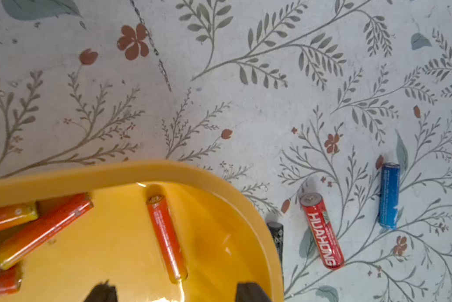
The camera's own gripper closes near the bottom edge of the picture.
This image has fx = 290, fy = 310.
How far ahead, along the approach direction, is the single orange battery @ <166, 236> from the gripper fingers? [mm] Return JSON.
Answer:
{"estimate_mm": 51}
aligned with the single orange battery @ <166, 236> within 10 millimetres? Return JSON.
Answer:
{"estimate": false}
